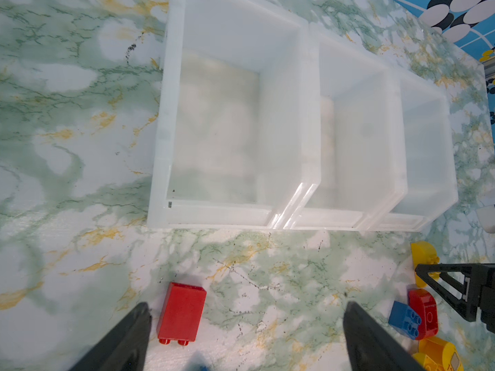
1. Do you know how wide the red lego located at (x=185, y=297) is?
3.3 cm
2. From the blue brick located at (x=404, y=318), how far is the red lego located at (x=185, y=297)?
30.3 cm
